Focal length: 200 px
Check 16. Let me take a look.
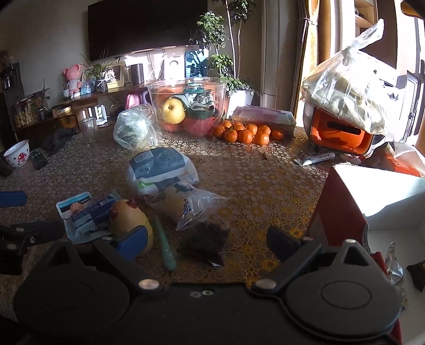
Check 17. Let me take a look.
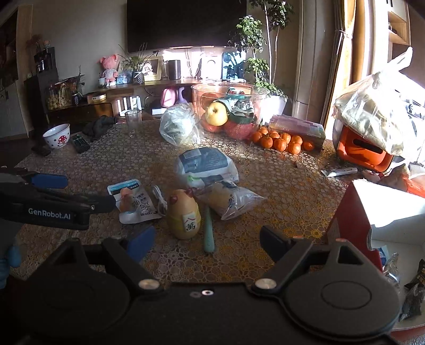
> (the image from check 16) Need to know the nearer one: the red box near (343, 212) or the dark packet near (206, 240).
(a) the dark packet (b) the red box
(b)
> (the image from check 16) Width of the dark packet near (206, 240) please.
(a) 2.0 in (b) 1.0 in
(a)
